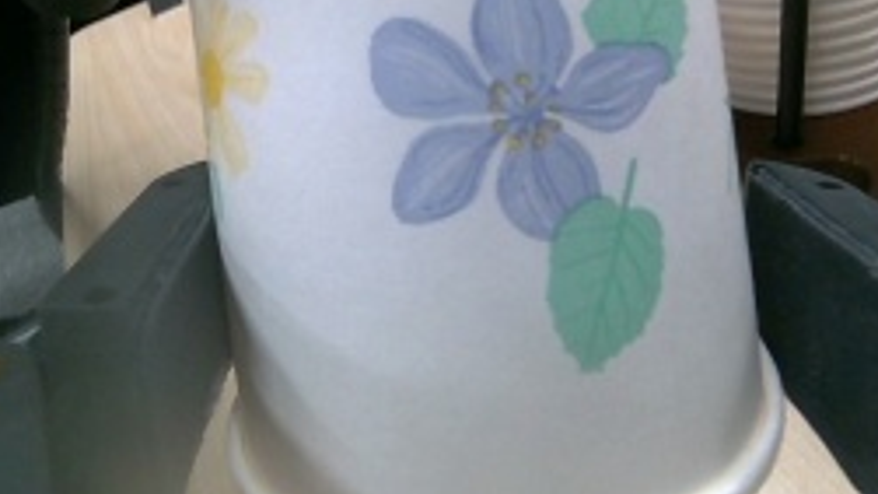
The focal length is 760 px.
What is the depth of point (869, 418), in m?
0.064
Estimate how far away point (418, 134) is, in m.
0.057
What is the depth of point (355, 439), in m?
0.061
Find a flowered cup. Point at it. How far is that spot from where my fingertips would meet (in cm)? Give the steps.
Where the fingertips would meet: pixel (485, 204), depth ≈ 11.2 cm
Flowered cup: pixel (505, 422), depth ≈ 5.8 cm
Ahead = object depth - fingertip depth = 5.8 - 11.2 = -5.4 cm
Right of the fingertips ≈ -0.3 cm
Down from the fingertips ≈ 1.3 cm
Total distance = √(ahead² + right² + down²) = √((-5.4)² + (-0.3)² + 1.3²) = 5.6 cm
